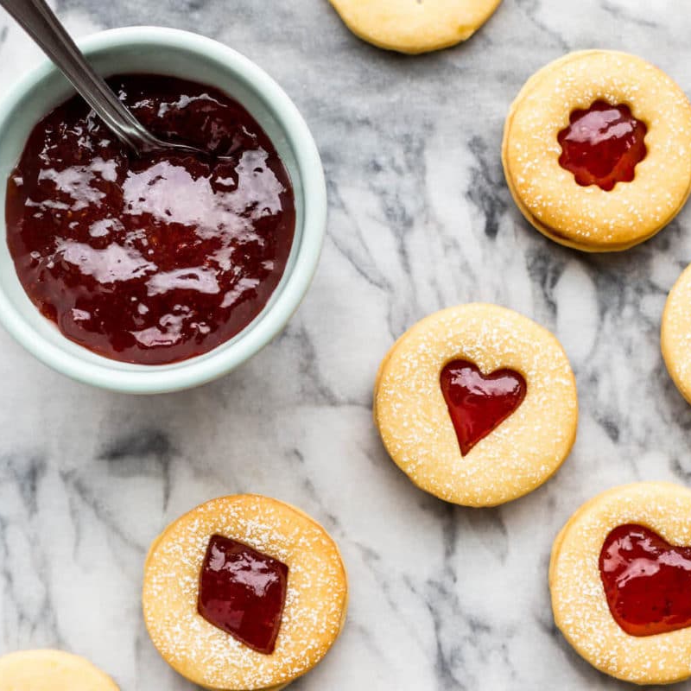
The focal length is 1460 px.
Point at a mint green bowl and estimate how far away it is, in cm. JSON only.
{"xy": [53, 93], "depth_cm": 38.1}
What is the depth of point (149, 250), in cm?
36.9
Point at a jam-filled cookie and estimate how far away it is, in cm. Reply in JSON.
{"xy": [244, 593], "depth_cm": 42.4}
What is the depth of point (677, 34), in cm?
44.4
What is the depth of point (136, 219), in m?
0.370
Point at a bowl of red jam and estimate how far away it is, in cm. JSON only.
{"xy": [147, 216], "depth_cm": 37.0}
